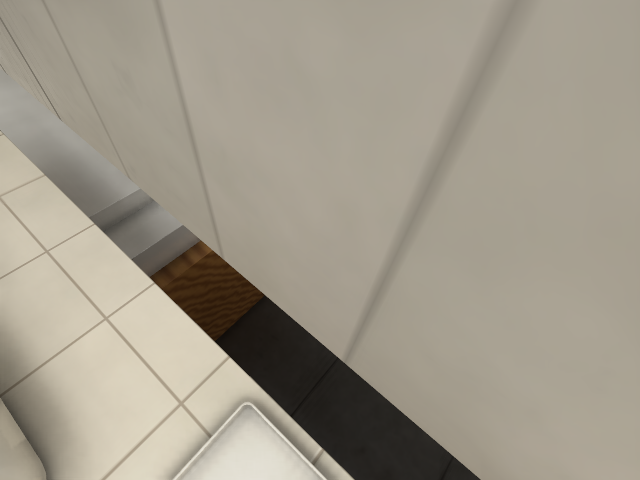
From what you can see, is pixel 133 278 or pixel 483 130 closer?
pixel 483 130

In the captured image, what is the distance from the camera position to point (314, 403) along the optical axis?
4.015 feet

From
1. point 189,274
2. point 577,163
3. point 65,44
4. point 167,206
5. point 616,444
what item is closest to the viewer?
point 577,163

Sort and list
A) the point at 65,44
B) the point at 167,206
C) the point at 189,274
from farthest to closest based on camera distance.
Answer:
1. the point at 189,274
2. the point at 167,206
3. the point at 65,44

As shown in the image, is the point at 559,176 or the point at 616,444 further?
the point at 616,444

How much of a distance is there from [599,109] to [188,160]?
30.5cm

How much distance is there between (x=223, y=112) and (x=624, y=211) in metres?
0.221

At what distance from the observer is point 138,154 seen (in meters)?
0.410

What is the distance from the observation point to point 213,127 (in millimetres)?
256

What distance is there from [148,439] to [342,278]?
0.284 meters

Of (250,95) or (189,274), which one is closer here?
(250,95)

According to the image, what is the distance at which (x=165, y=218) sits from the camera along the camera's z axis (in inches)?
34.76

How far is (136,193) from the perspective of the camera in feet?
2.813

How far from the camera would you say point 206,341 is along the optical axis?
42.6 centimetres

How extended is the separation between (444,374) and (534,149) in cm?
18.5

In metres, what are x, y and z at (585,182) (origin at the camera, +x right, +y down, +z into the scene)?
(0.089, -0.019, 0.115)

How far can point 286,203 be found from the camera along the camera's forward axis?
0.252 meters

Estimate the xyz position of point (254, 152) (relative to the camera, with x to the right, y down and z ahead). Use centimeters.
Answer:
(-4.6, -6.1, 23.9)

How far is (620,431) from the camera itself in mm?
171

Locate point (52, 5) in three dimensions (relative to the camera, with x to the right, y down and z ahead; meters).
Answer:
(-0.246, -0.216, 0.315)

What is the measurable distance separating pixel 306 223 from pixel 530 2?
0.581 feet

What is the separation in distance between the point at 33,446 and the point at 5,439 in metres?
0.044

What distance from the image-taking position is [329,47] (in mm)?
149
